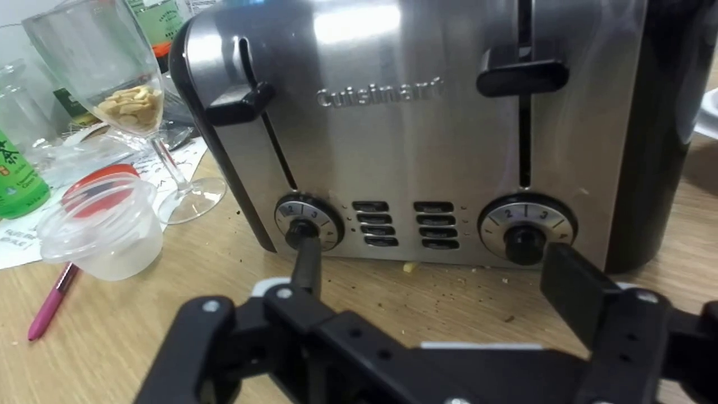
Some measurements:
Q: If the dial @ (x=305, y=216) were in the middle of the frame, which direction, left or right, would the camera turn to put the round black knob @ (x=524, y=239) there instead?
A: right
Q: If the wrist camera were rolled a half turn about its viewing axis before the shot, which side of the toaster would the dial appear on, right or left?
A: right
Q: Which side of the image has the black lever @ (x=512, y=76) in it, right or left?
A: right
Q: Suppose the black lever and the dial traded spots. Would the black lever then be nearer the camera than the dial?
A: no
